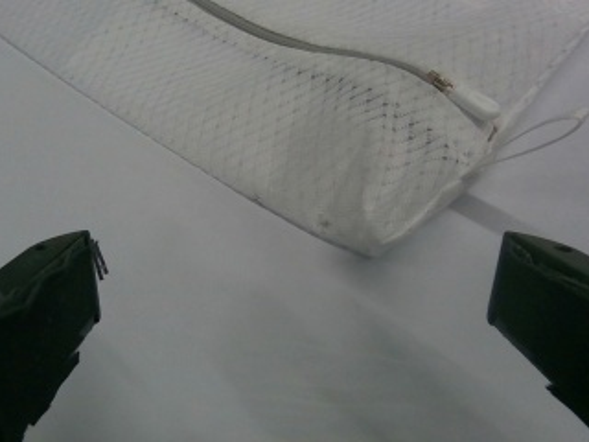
### Which is nearest the camera out of the point at (409, 378) and the point at (52, 104)?
1: the point at (52, 104) 2: the point at (409, 378)
2: the point at (409, 378)

### Distance from camera to the point at (28, 157): does it exceed 400 millimeters?
1: No 2: Yes
1: No

### Estimate the distance between the camera and the point at (317, 93).
1: 482 millimeters 2: 184 millimeters 3: 113 millimeters 4: 298 millimeters
2: 184 millimeters

### What distance separates the point at (24, 275) from the camera?
1: 39 millimeters 2: 66 millimeters 3: 23 millimeters 4: 113 millimeters
2: 66 millimeters

### Estimate the distance between the camera and the point at (232, 98).
1: 269 millimeters 2: 387 millimeters 3: 558 millimeters 4: 187 millimeters
4: 187 millimeters

### Quick one: depth of the point at (157, 174)?
1: 77 millimeters 2: 168 millimeters 3: 114 millimeters
2: 168 millimeters

